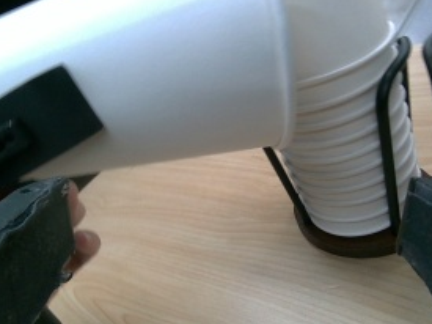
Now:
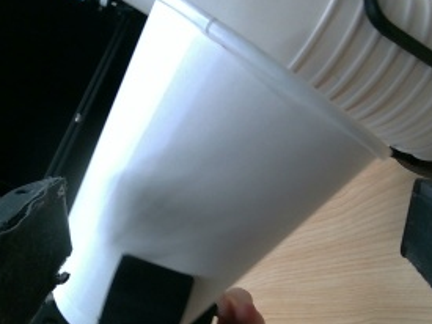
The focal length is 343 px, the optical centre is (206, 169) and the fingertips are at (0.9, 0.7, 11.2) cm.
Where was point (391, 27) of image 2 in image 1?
[384, 111]
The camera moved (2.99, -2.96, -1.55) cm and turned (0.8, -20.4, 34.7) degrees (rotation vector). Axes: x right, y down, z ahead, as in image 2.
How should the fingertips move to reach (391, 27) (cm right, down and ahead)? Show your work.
Same point in image 1: (384, 111)
Lens distortion: small
Corrected for the turn = (384, 111) rotated by (-0.8, 20.4, -34.7) degrees = (481, -57)
Parallax in x = 481 - 391 = 90 px
Pixels from centre = 481 - 206 = 275 px
Depth = (focal length · move right - pixels from centre · move ahead) / parallax = (343 · 2.99 - 275 · (-1.55)) / 90 = (1025.57 - (-426.25)) / 90 = 1451.82 / 90 = 16.1 cm
Right of the camera ≈ 8.8 cm
Down from the camera ≈ -6.8 cm
Offset = (right, down, depth) - fingertips = (8.8, -6.8, 16.1) - (0.9, 0.7, 11.2) = (7.9, -7.5, 4.9) cm
Would the fingertips close on that exact spot? no
